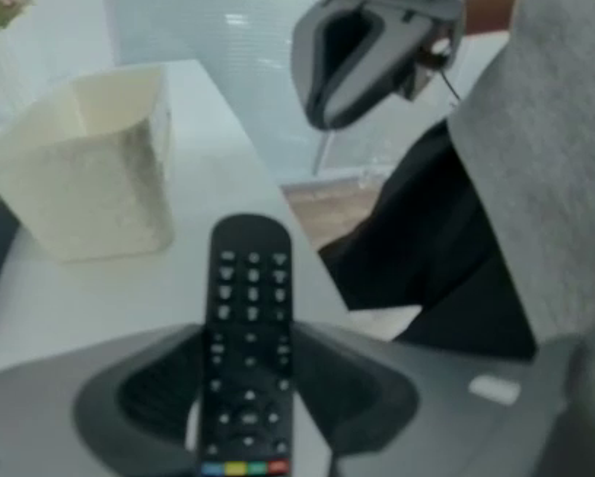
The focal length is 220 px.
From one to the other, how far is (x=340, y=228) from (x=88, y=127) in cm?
129.9

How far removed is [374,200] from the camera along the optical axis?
1630 millimetres

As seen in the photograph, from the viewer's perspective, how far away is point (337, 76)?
0.362ft

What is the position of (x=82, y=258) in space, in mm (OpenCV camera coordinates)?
(-171, 22, 126)

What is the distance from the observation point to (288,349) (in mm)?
102

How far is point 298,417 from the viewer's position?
12.1 centimetres

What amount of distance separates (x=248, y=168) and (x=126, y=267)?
17.3 centimetres

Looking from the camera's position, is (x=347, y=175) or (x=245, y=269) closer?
(x=245, y=269)

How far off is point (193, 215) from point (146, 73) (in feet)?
0.572

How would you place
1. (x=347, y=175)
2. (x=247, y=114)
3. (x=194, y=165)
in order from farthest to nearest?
(x=347, y=175) → (x=247, y=114) → (x=194, y=165)

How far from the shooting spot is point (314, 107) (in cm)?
11.6

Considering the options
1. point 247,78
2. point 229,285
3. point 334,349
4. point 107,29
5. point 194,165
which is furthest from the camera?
point 247,78

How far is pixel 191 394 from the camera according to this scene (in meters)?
0.076

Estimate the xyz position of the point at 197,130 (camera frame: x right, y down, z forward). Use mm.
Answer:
(-146, -164, 283)

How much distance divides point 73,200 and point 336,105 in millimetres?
165

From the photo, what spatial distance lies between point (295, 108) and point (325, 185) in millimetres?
643

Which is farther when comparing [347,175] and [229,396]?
[347,175]

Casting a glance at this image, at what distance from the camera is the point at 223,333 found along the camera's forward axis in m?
0.096

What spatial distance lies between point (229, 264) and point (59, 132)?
0.226m

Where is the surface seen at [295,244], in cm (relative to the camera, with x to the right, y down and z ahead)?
(-0.2, 0.5, 19.6)

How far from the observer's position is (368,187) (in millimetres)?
1726

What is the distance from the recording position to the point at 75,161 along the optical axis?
7.1cm
